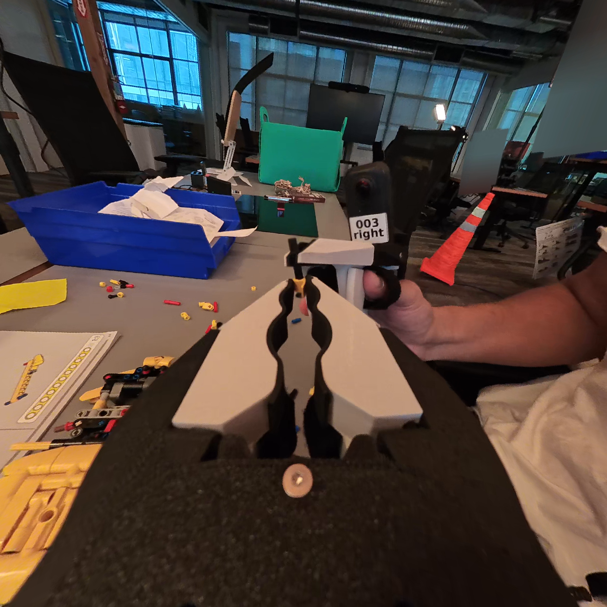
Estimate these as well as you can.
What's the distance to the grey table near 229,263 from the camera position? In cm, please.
Roughly 51.1 cm from the viewpoint.
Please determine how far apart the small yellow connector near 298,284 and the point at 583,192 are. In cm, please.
Approximately 448.7 cm.
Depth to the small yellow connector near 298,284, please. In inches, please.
5.4 in.
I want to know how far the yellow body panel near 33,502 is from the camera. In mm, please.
Its depth is about 127 mm.
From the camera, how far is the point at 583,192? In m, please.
Roughly 2.955 m from the viewpoint.
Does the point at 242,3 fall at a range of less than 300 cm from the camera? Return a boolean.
false
